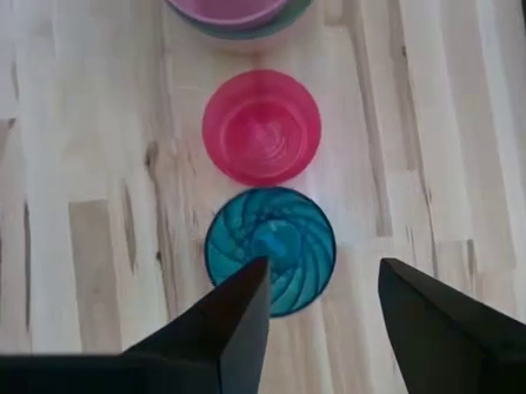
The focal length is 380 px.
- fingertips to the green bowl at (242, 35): 0.35 m.
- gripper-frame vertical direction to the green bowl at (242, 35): Up.
